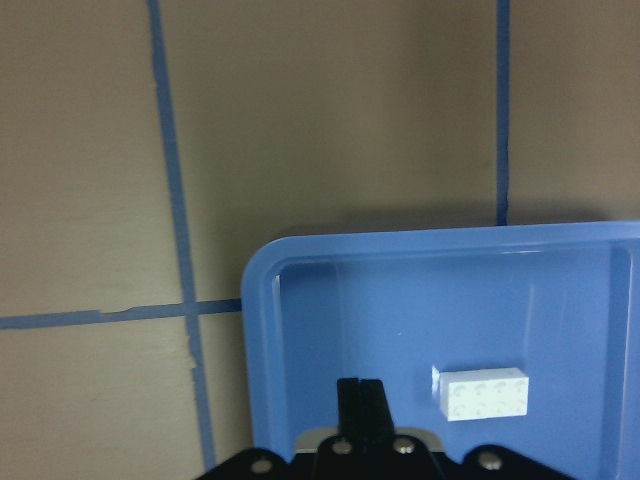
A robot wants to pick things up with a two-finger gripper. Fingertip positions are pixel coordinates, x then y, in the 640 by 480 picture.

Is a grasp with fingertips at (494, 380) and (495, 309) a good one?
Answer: No

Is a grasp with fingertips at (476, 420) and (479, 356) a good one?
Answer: Yes

